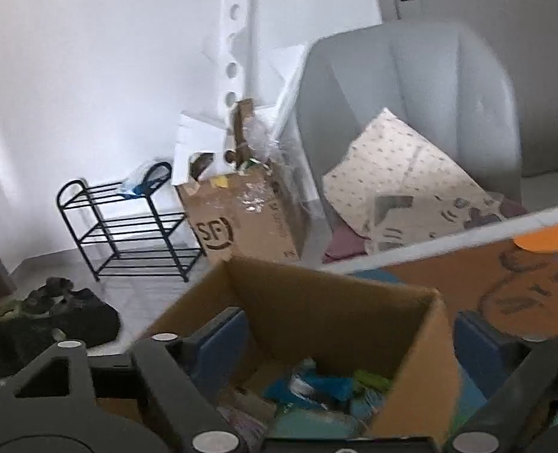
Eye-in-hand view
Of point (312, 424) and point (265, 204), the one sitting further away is point (265, 204).
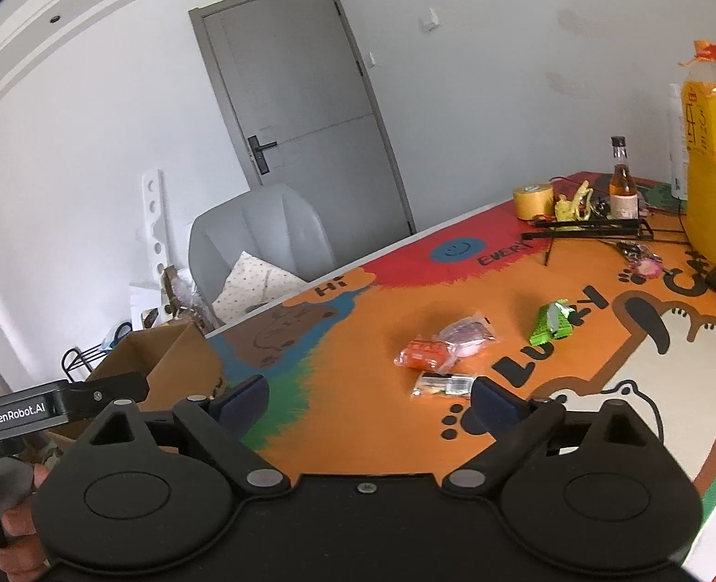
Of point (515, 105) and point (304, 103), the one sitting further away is point (304, 103).
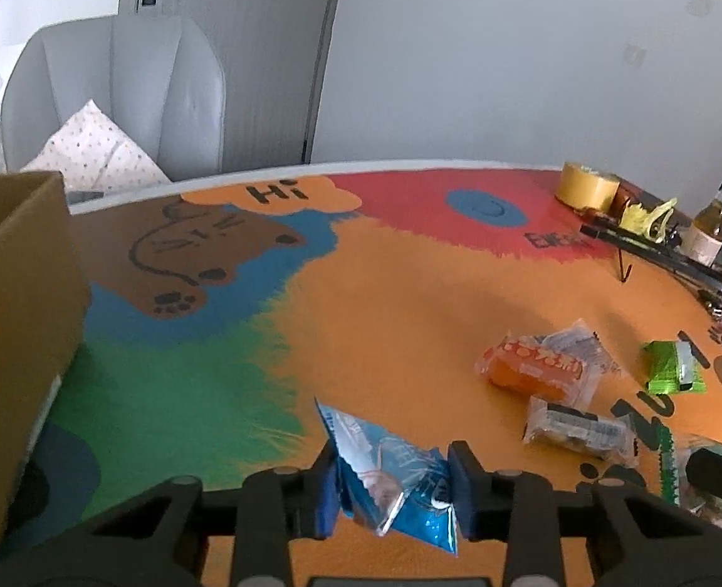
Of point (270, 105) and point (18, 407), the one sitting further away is point (270, 105).
